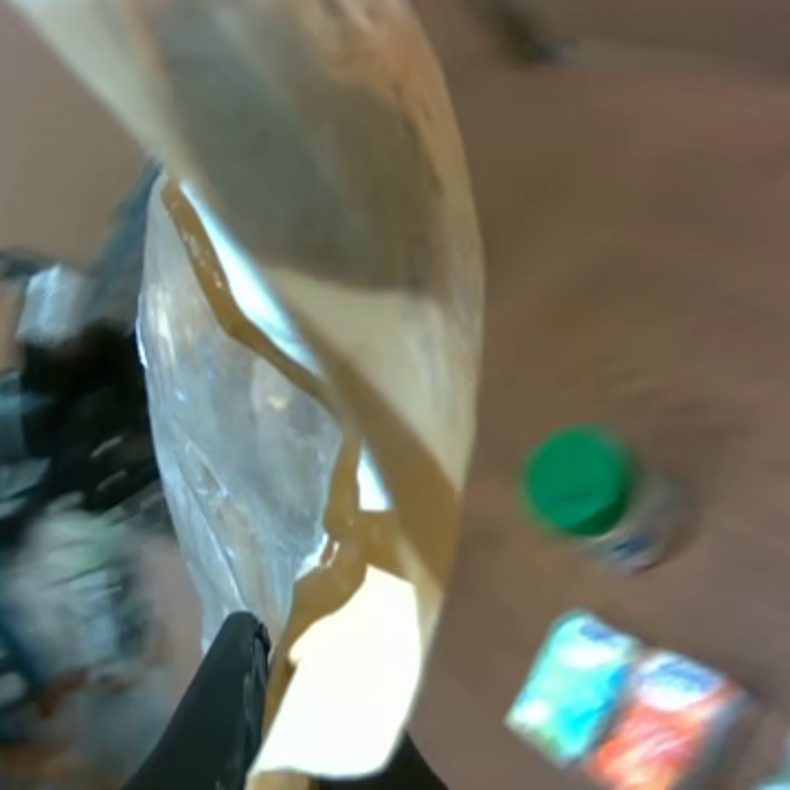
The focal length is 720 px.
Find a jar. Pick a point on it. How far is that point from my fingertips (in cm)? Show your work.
Where the fingertips would meet: pixel (305, 653), depth ≈ 9.5 cm
Jar: pixel (608, 503), depth ≈ 39.7 cm
Ahead = object depth - fingertip depth = 39.7 - 9.5 = 30.2 cm
Right of the fingertips ≈ 16.9 cm
Down from the fingertips ≈ 2.8 cm
Distance = sqrt(ahead^2 + right^2 + down^2) = sqrt(30.2^2 + 16.9^2 + 2.8^2) = 34.7 cm
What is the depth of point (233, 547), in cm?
12.8
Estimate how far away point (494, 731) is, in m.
0.48
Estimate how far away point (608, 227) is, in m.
0.62
